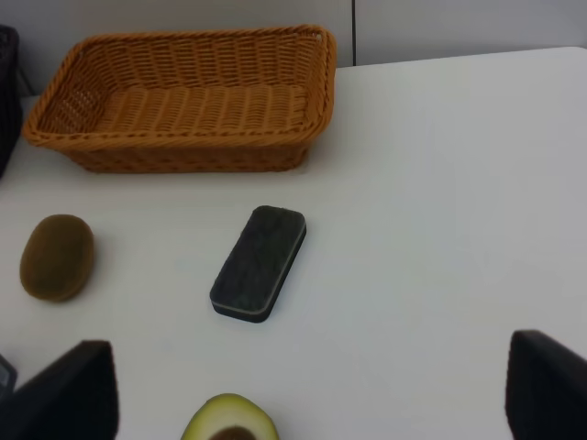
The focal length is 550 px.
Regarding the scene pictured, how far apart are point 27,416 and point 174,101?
61.6 cm

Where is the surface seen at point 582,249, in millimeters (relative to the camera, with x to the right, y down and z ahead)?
(239, 21, 459)

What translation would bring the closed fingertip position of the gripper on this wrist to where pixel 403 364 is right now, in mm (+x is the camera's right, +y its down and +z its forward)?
(77, 72, 288)

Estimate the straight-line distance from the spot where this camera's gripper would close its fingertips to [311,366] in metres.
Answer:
0.30

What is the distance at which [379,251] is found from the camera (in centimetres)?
47.9

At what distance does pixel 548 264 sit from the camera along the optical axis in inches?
17.82

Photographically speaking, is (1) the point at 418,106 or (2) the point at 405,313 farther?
(1) the point at 418,106

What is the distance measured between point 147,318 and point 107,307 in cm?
3.9

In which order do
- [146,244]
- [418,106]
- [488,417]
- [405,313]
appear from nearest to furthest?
[488,417]
[405,313]
[146,244]
[418,106]

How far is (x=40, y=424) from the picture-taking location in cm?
8.8

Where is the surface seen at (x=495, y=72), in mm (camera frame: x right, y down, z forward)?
(232, -172, 633)

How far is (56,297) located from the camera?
1.512 feet

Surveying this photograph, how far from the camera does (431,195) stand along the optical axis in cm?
51.7

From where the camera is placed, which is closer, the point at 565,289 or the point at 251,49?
the point at 565,289

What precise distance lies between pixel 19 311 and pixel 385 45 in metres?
0.51

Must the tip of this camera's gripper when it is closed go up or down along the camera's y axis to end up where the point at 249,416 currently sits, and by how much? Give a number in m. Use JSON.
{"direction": "down", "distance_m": 0.093}

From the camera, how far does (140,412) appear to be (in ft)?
1.33

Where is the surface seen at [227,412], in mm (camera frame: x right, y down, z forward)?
(-41, 122, 360)

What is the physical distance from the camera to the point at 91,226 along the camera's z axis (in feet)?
1.76

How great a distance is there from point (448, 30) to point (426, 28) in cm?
2.6

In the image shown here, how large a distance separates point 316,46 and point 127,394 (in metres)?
0.41

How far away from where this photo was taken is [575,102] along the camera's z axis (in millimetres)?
585

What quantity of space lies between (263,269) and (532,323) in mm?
212

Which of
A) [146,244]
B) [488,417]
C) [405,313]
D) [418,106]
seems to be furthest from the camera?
[418,106]

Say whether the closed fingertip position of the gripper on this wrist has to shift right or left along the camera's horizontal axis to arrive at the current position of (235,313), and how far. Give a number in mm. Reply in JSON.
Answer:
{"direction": "left", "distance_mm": 50}

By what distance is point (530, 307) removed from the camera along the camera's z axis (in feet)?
1.41

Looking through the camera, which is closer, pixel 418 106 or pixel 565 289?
pixel 565 289
